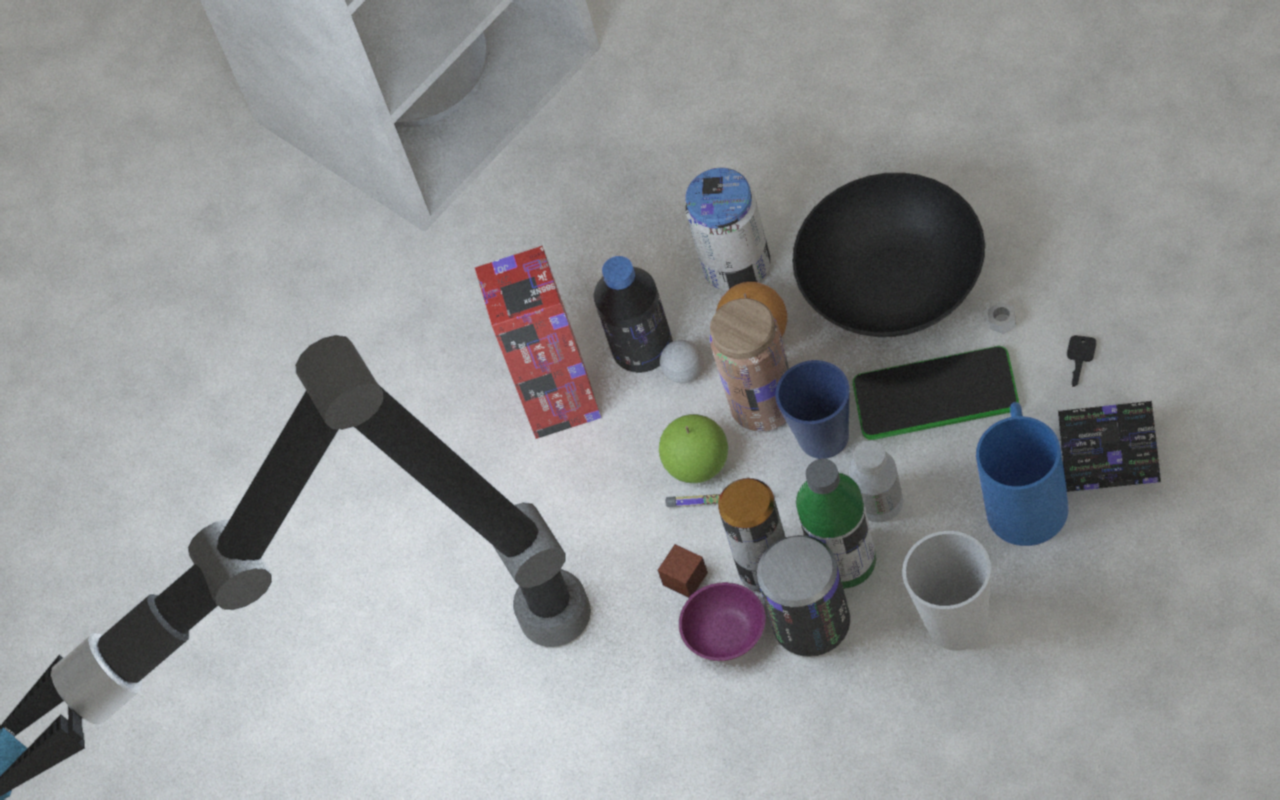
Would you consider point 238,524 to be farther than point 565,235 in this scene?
No

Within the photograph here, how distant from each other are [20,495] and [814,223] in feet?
2.758

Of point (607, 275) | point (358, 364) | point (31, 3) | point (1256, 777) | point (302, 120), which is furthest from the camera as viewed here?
point (31, 3)

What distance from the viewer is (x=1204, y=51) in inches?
142.24

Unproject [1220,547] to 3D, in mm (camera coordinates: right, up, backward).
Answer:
(541, -137, -3323)

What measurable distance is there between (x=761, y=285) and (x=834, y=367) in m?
0.142

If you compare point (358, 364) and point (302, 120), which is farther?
point (302, 120)

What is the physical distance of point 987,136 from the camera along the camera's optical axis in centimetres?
360.5

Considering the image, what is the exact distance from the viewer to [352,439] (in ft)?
11.641

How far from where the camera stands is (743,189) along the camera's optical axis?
136.43 inches

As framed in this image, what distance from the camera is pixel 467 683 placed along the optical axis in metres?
3.385

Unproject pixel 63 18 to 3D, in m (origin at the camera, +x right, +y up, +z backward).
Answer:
(-0.629, 0.416, -3.892)

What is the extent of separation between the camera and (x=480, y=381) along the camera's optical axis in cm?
355.8

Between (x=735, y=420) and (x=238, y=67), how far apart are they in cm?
65.4

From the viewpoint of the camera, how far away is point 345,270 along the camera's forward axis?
3655 mm

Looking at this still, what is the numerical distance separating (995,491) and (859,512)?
127 millimetres

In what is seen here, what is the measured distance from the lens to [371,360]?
3.593 metres
